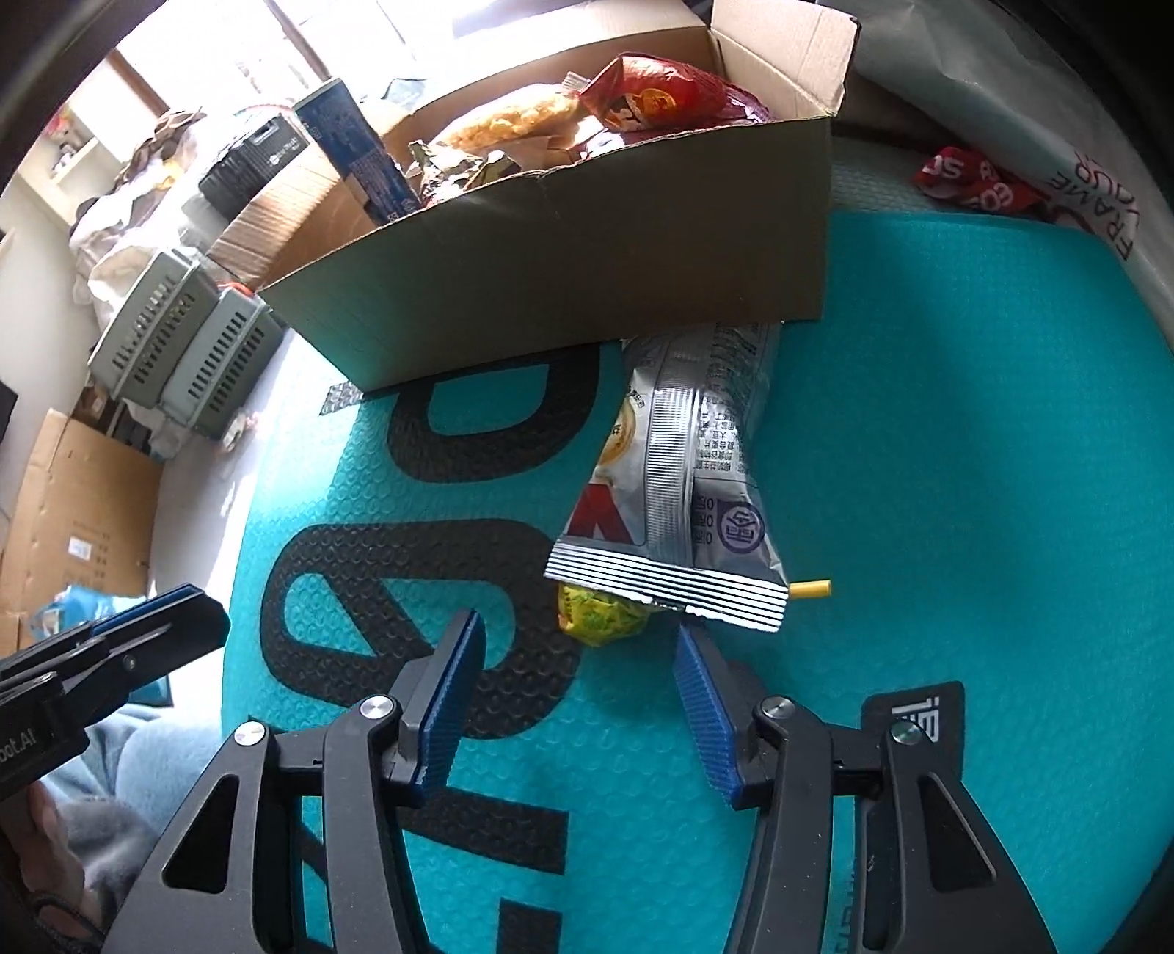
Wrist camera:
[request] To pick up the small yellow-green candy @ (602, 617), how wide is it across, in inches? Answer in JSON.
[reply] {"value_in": 0.9}
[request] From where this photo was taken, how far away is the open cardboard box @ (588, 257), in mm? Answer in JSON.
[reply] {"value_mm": 131}
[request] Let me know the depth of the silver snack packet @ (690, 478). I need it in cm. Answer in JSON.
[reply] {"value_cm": 10.2}
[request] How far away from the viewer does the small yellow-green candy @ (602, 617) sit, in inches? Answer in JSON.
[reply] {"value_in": 4.6}
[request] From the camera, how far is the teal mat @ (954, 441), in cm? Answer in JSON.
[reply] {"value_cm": 11.8}
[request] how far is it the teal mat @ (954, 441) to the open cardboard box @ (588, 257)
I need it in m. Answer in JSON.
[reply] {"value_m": 0.143}
